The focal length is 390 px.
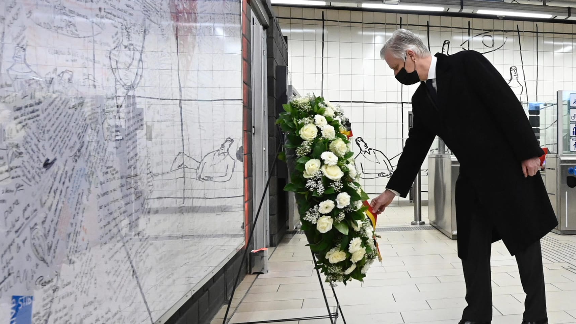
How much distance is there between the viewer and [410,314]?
224cm

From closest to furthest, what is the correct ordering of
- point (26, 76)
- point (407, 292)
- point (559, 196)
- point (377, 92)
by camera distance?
point (26, 76)
point (407, 292)
point (559, 196)
point (377, 92)

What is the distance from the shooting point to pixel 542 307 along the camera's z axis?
186 cm

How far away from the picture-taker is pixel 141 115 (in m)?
1.20

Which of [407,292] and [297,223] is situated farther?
[297,223]

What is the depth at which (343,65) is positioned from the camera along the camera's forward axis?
22.6 feet

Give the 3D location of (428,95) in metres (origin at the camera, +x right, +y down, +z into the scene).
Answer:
(0.69, -0.33, 1.96)

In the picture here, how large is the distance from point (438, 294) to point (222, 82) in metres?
1.92

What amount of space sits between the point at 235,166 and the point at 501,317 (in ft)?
5.61

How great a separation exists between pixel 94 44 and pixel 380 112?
645 cm

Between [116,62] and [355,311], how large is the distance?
190cm

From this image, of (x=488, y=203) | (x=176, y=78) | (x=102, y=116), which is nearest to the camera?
(x=102, y=116)

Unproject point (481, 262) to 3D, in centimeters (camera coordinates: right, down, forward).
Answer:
(96, 50, 196)

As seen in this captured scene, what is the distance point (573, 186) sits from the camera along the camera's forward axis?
4.72 metres

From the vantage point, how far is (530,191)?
1.86 metres

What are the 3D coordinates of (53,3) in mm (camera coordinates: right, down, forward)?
(-491, -332, 814)

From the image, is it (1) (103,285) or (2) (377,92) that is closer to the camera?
(1) (103,285)

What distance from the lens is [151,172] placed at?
4.12 ft

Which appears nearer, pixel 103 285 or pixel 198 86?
pixel 103 285

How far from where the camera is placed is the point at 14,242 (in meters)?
0.72

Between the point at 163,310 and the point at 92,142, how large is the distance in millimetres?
697

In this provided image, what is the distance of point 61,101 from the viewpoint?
33.1 inches

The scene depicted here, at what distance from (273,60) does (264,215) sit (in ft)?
5.10
